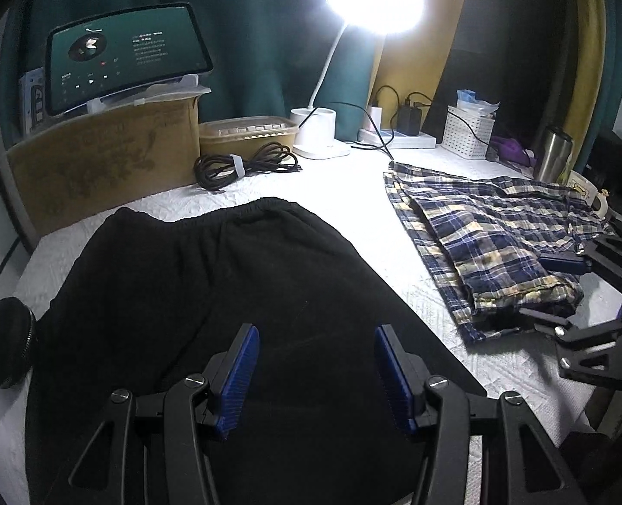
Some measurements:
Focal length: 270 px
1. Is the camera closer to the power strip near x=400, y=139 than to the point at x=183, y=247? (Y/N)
N
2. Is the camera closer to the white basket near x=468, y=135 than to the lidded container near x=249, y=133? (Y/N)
N
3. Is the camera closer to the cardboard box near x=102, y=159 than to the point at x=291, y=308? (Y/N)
N
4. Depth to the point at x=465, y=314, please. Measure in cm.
19.4 cm
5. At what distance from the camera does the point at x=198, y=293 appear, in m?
0.184 m
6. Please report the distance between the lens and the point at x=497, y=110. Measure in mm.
604 mm
